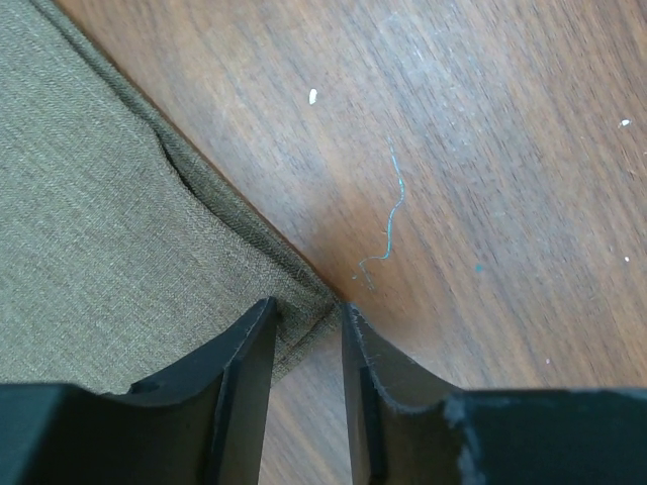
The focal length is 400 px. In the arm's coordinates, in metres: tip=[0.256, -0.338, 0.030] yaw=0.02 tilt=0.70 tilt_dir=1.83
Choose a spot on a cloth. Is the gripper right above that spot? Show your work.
Cloth: pixel (133, 255)
Spot straight below the gripper: (315, 301)
Gap right in the picture ≈ -0.079 m
Gap up in the picture ≈ 0.017 m
Picture right, in the arm's axes = (cos(yaw), sin(yaw)) = (cos(0.02), sin(0.02)) = (1.000, 0.020)
Picture up, in the arm's axes = (-sin(yaw), cos(yaw)) = (-0.020, 1.000)
Move = gap right * picture right + gap up * picture up = -0.079 * (1.000, 0.020) + 0.017 * (-0.020, 1.000) = (-0.079, 0.015) m
Goal = tip + move = (0.256, -0.338) + (-0.079, 0.015) = (0.177, -0.323) m
Length of the move = sqrt((-0.079)^2 + 0.015^2) = 0.080 m
Lined up (within 0.02 m)? 0.080 >= 0.02, so no
